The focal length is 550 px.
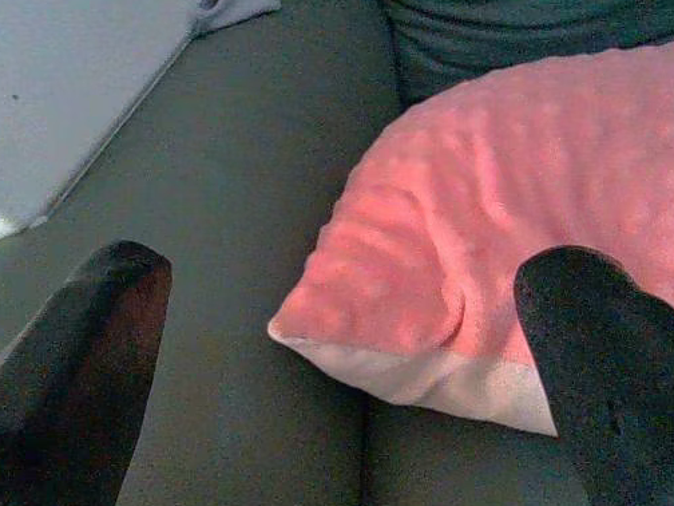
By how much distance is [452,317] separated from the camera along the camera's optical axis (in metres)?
0.191

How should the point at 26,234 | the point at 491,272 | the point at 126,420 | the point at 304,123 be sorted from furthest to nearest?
1. the point at 304,123
2. the point at 26,234
3. the point at 491,272
4. the point at 126,420

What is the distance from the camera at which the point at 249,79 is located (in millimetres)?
373

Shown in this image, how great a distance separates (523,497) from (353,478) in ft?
0.216

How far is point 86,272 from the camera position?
0.271 feet

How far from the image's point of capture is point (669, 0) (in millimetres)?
445

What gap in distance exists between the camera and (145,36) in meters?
0.386

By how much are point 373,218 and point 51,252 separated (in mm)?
147

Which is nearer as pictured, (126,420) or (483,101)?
(126,420)

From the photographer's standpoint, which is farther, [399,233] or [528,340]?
[399,233]

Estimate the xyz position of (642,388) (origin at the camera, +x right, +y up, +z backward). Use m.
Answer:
(0.037, -0.016, -0.068)

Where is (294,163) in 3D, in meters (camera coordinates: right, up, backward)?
(-0.025, 0.053, -0.323)

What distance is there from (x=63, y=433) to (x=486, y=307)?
0.150m

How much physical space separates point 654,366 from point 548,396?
0.027 m

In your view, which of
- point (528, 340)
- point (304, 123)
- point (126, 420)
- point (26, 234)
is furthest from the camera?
point (304, 123)

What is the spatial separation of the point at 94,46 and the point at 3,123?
0.098 meters

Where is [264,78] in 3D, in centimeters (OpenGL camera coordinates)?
(-5.2, 12.3, -37.8)

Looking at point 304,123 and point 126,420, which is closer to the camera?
point 126,420

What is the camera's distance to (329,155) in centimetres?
35.2

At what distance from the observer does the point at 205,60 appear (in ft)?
1.302

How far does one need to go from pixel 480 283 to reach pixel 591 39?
375mm

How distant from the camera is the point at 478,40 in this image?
0.501 metres

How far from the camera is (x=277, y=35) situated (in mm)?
433
